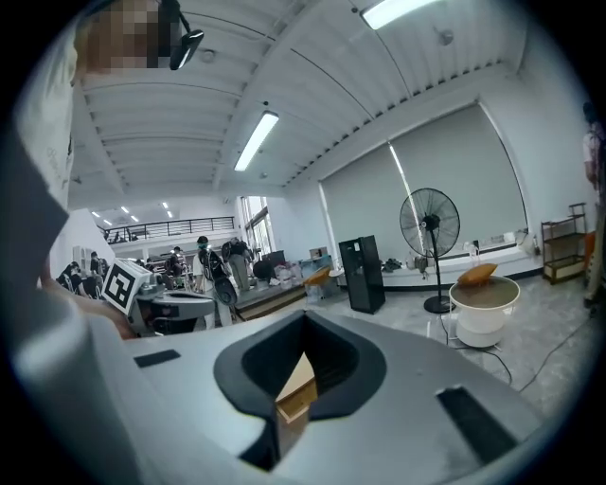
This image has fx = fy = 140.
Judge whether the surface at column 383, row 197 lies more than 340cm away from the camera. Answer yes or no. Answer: No.
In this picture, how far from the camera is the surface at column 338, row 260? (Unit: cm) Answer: The surface at column 338, row 260 sits about 327.1cm away.
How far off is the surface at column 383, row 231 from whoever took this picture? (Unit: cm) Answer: Roughly 247.8cm.
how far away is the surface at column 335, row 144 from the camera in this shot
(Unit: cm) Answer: Maybe 263.6cm.
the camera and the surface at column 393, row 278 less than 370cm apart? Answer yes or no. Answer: Yes.
